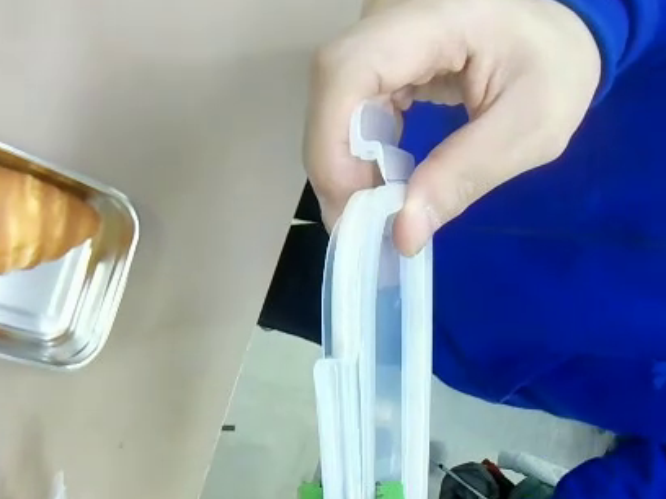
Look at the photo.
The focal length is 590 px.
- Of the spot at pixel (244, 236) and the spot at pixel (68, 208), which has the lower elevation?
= spot at pixel (244, 236)
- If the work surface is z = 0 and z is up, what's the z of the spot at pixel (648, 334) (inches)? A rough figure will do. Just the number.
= 12
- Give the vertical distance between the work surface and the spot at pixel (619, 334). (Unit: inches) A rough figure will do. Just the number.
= 12
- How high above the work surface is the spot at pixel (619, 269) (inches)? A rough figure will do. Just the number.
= 11
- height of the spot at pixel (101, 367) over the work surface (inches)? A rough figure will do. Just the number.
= 0
